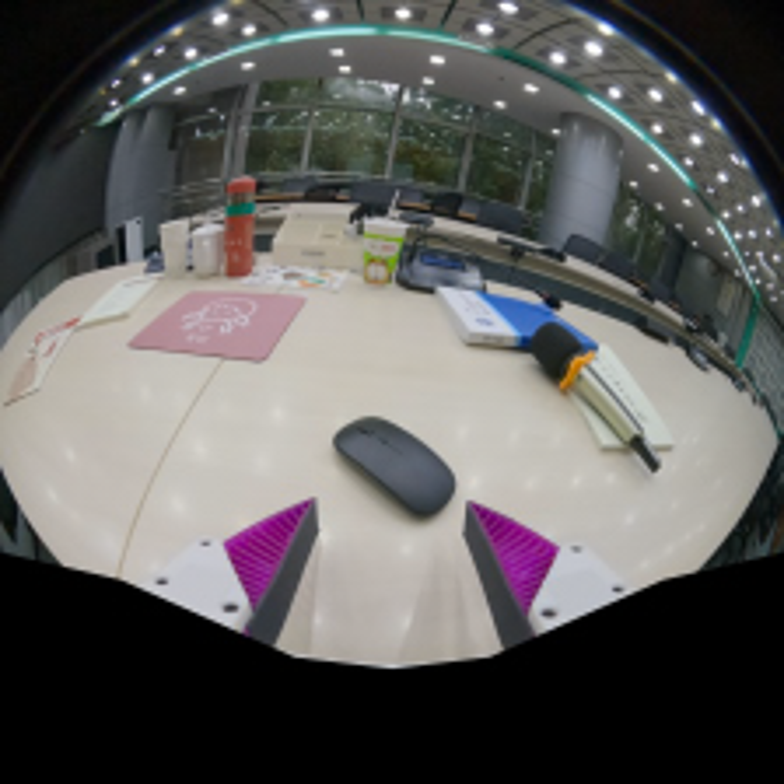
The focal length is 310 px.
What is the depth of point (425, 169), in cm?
411.5
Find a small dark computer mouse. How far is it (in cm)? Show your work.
Position in the image: (383, 449)
Opposite edges: (350, 424), (446, 500)
Apparent size = √((446 − 350)² + (500 − 424)²) = 122 px
Physical size ≈ 10.4 cm
Depth = focal length × physical size ÷ apparent size = 310 × 10.4 ÷ 122 = 26.4 cm
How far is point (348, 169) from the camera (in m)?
3.935
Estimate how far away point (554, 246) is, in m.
3.285
